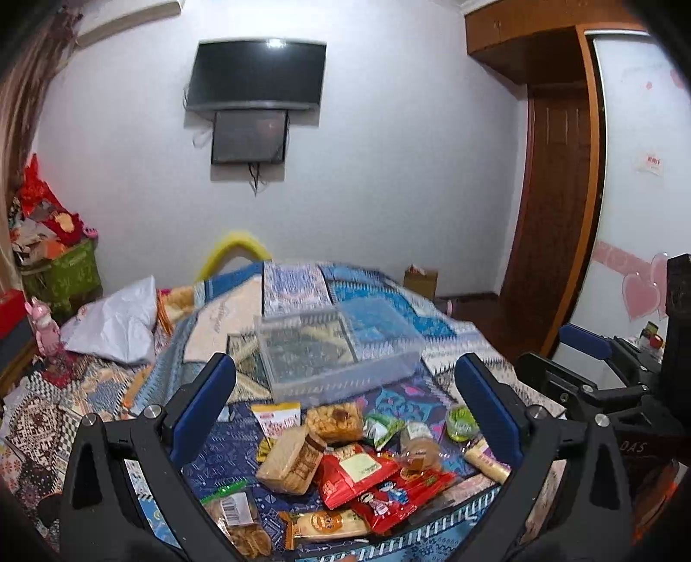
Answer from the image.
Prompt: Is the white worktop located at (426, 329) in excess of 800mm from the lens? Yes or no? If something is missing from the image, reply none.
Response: none

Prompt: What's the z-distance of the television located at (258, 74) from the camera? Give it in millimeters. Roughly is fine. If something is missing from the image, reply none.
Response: 1016mm

